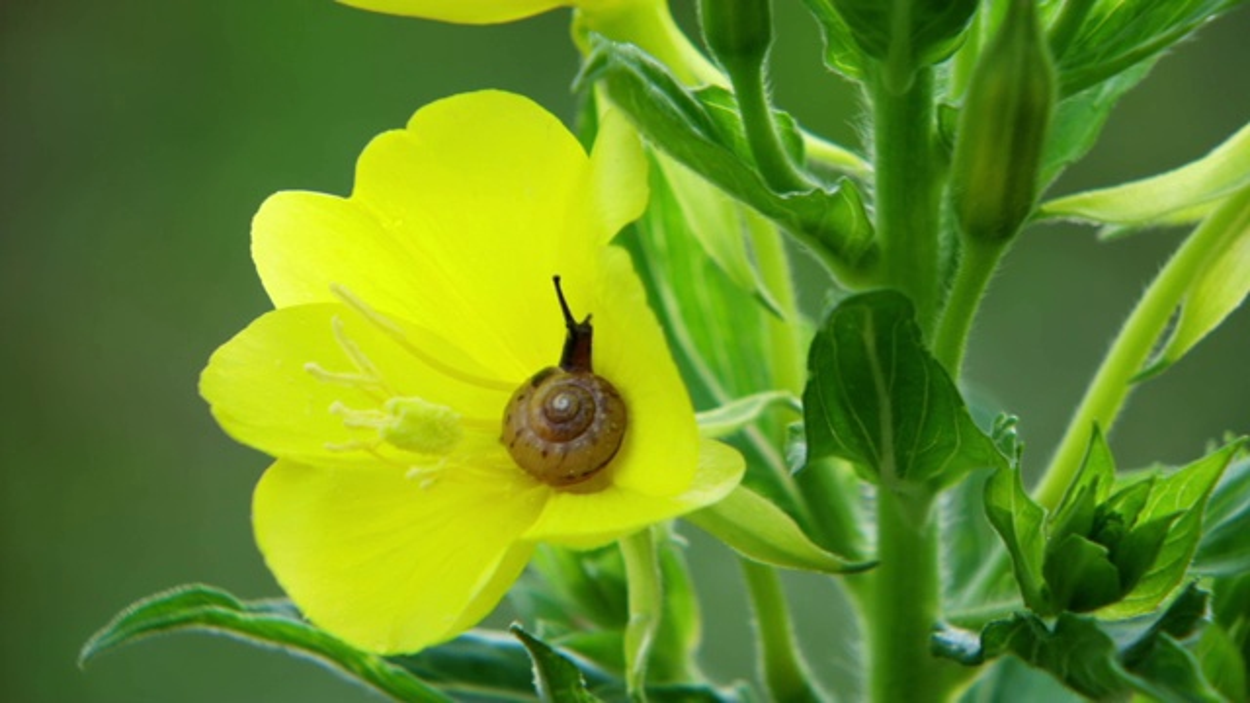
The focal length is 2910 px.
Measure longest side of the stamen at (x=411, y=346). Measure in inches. That's around 0.6 in.
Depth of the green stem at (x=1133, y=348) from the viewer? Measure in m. It's 0.257 m away.
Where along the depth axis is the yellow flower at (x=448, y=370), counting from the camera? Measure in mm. Its depth is about 234 mm.
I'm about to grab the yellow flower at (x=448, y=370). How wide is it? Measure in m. Just about 0.045 m.
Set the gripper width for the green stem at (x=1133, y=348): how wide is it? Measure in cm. Around 0.3 cm, I'd say.
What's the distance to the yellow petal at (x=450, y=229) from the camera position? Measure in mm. Looks like 233 mm.
